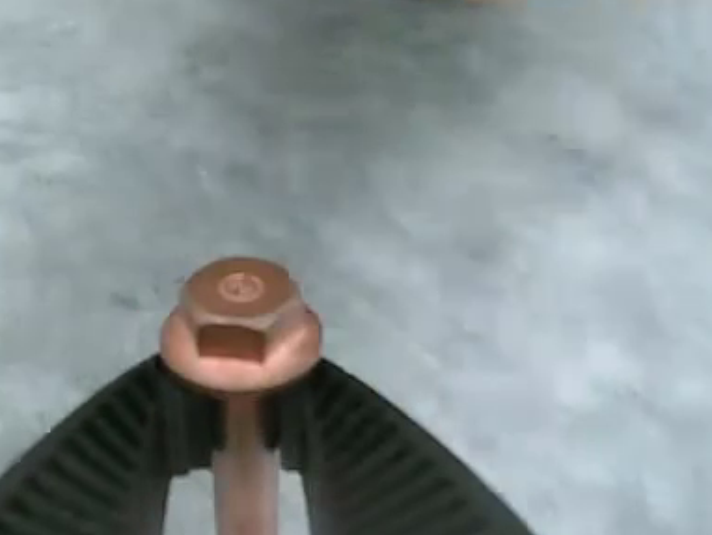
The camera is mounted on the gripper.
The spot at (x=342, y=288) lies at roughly 6 in from the camera.
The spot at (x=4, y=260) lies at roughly 6 in from the camera.
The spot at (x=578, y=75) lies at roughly 6 in from the camera.
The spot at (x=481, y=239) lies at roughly 6 in from the camera.
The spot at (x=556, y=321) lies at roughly 7 in from the camera.
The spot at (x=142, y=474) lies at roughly 4 in from the camera.
